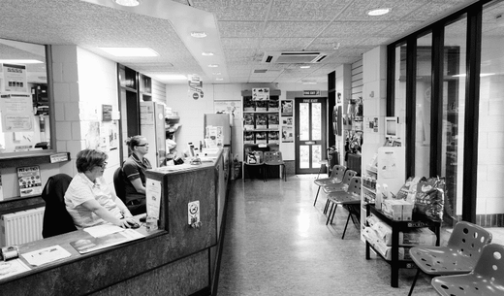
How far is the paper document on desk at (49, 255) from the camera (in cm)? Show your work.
Endpoints: (25, 261), (67, 250)
Physical size ≈ 25.5 cm
Apparent size = √((67 - 25)² + (261 - 250)²) = 43 px
Focal length ≈ 350 px
Distance from the camera = focal length · physical size / apparent size = 350 · 25.5 / 43 = 207.6 cm
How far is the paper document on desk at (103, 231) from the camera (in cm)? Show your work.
Endpoints: (83, 230), (123, 229)
Physical size ≈ 29.9 cm
Apparent size = √((123 - 83)² + (230 - 229)²) = 40 px
Distance from the camera = focal length · physical size / apparent size = 350 · 29.9 / 40 = 261.6 cm
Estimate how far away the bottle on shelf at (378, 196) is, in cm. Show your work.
Endpoints: (379, 184), (377, 209)
Physical size ≈ 30.4 cm
Apparent size = √((379 - 377)² + (209 - 184)²) = 25 px
Distance from the camera = focal length · physical size / apparent size = 350 · 30.4 / 25 = 425.6 cm
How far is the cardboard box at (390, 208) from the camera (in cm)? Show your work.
Endpoints: (394, 198), (394, 220)
Physical size ≈ 22.8 cm
Apparent size = 220 - 198 = 22 px
Distance from the camera = focal length · physical size / apparent size = 350 · 22.8 / 22 = 362.7 cm
